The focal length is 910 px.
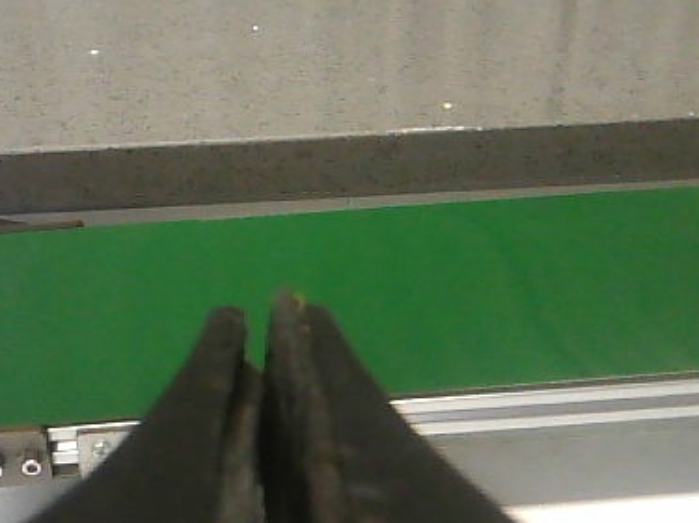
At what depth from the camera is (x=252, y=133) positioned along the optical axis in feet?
1.745

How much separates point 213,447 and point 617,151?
20.45 inches

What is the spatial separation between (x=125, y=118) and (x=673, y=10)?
0.442 metres

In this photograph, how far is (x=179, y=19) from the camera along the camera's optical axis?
701 mm

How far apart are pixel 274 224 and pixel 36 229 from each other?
12.9 cm

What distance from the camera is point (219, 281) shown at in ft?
1.470

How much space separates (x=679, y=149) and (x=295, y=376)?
0.520 meters

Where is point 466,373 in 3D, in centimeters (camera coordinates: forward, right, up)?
(40.0, 4.9, -4.7)

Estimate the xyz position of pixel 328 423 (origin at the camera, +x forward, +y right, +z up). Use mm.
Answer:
(89, -2, -15)

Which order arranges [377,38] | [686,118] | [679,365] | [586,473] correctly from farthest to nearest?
[377,38], [686,118], [586,473], [679,365]

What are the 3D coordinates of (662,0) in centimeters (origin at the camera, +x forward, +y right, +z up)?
(74.3, 25.0, 21.0)

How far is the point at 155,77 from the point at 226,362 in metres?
0.526

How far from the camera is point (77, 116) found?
1.794 ft

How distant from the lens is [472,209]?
0.507 metres

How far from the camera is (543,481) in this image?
0.449m

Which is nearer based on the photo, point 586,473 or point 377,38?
point 586,473

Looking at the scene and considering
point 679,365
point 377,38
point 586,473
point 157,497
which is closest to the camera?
point 157,497

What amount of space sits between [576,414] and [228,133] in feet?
0.818

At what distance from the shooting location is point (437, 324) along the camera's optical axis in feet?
1.396

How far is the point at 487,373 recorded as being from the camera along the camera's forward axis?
40.2 cm

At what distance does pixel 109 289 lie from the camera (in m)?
0.442

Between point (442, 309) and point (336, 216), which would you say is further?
point (336, 216)

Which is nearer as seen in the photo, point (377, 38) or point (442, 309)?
point (442, 309)
